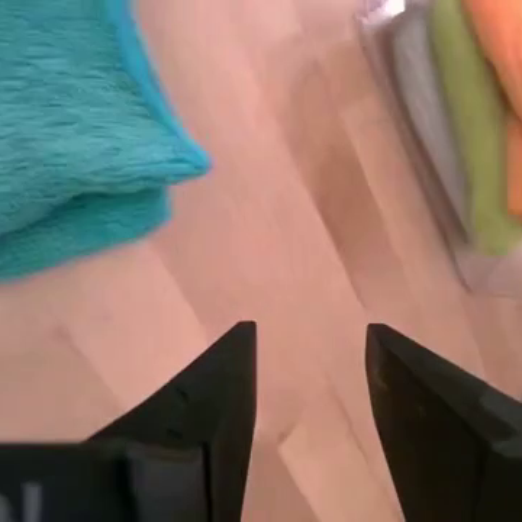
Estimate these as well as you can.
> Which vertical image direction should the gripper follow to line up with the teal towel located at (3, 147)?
up
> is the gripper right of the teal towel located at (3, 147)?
yes
